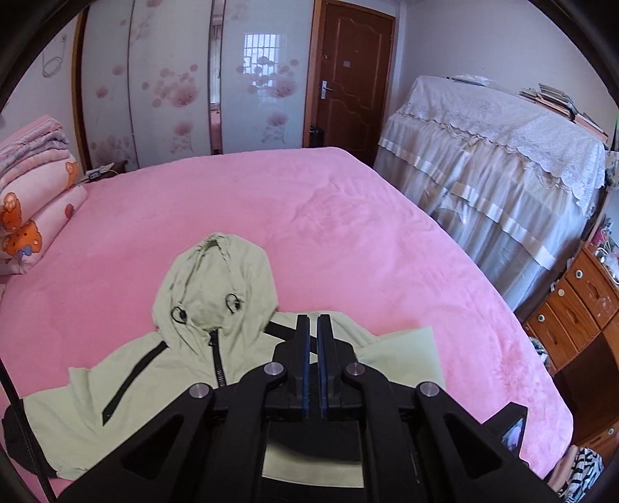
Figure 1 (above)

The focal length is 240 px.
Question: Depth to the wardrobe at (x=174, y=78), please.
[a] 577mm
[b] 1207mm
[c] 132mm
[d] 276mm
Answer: [b] 1207mm

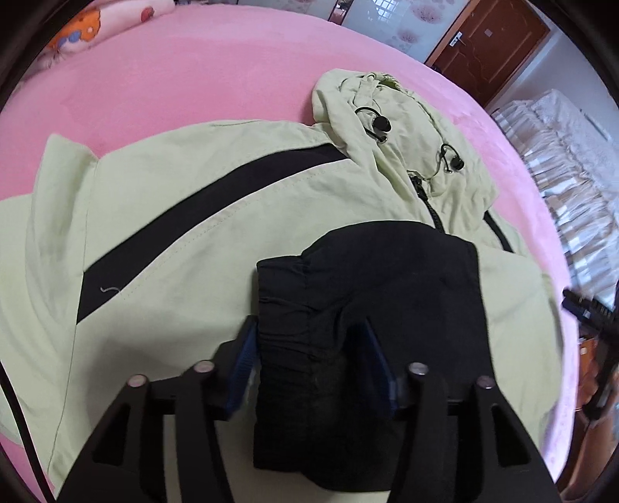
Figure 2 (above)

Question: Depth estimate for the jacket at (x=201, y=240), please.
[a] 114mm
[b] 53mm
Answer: [a] 114mm

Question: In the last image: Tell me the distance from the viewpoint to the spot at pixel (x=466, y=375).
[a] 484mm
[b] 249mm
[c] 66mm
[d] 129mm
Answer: [d] 129mm

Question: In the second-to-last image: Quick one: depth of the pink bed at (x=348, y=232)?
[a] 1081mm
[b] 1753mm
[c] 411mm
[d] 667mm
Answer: [d] 667mm

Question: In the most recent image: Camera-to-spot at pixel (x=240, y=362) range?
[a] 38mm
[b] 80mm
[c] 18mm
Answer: [b] 80mm

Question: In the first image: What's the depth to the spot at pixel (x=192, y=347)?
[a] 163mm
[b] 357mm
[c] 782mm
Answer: [b] 357mm

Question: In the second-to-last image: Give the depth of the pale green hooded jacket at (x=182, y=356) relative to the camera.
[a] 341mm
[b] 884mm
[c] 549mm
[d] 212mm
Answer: [a] 341mm

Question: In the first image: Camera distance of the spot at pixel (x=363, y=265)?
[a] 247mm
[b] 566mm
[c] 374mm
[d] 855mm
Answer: [b] 566mm

